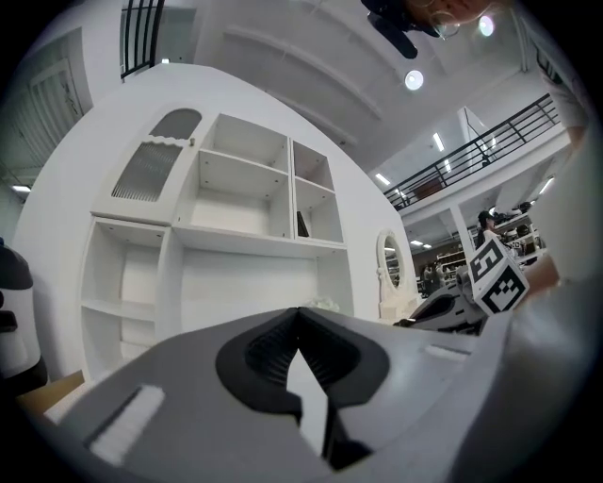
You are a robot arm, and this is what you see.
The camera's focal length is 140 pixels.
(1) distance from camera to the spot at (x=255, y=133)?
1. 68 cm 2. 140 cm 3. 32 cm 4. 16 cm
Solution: 1. 68 cm
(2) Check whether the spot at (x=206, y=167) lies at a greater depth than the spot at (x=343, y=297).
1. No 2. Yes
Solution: 1. No
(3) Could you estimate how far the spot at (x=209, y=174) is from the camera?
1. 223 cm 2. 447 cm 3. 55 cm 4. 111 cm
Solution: 3. 55 cm
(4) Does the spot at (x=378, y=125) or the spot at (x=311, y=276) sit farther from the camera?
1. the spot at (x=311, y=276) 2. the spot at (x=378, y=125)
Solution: 2. the spot at (x=378, y=125)
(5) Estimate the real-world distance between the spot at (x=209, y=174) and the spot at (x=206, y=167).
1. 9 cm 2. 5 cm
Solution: 2. 5 cm
